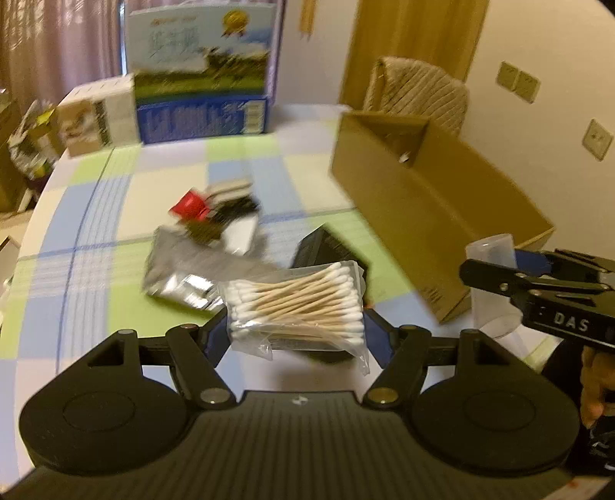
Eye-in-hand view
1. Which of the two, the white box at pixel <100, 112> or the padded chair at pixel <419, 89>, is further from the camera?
padded chair
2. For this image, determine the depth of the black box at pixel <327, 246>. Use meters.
0.290
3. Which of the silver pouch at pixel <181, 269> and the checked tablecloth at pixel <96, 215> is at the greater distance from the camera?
checked tablecloth
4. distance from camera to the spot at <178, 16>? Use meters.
0.349
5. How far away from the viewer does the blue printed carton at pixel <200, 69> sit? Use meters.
0.442
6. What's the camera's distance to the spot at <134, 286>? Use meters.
0.302
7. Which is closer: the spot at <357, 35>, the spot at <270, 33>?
spot at <270, 33>
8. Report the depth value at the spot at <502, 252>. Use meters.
0.160
